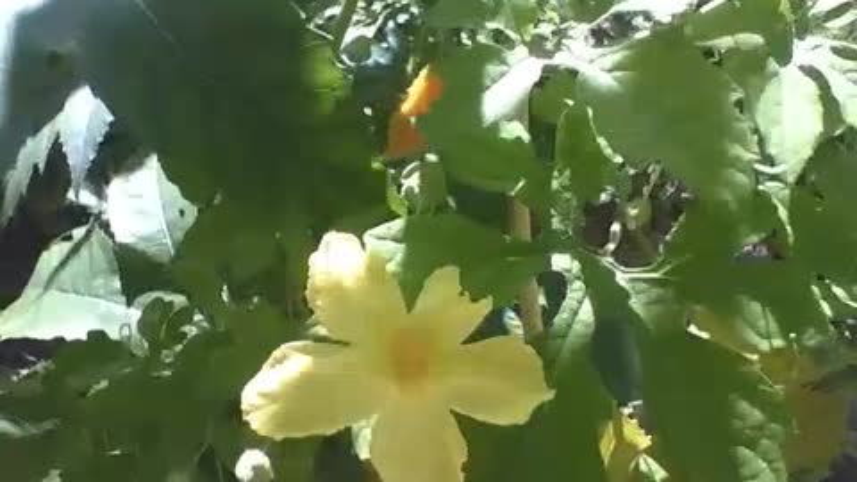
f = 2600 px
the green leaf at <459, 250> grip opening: 1 inch
